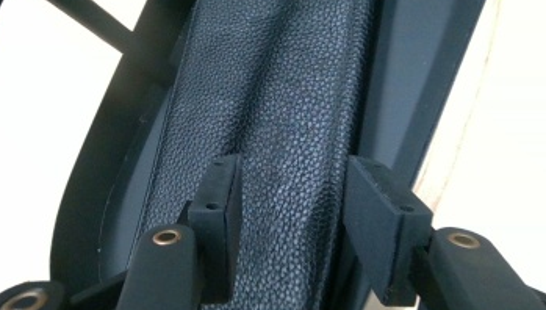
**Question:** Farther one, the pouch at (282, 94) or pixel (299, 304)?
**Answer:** the pouch at (282, 94)

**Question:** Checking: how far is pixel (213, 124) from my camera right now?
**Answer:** 16.1 centimeters

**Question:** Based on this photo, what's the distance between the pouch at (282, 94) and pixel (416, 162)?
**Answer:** 6.3 centimeters

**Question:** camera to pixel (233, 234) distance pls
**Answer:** 8.1 centimeters

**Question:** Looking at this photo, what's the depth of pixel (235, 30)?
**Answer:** 16.9 centimeters

